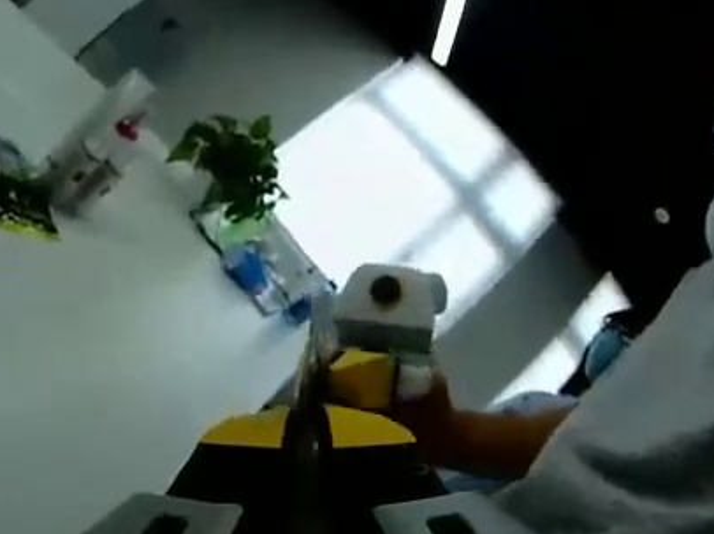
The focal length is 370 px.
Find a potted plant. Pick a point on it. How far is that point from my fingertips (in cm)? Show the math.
Where the fingertips would meet: at (303, 382), depth: about 12.4 cm
Potted plant: at (236, 151), depth: about 112.2 cm
Ahead = object depth - fingertip depth = 112.2 - 12.4 = 99.8 cm
Right of the fingertips: about -22.7 cm
Down from the fingertips: about -32.0 cm
Straight-line distance = sqrt(ahead^2 + right^2 + down^2) = sqrt(99.8^2 + (-22.7)^2 + (-32.0)^2) = 107.2 cm
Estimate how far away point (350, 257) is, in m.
2.52
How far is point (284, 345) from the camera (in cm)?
93.7
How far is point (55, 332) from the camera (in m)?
0.25
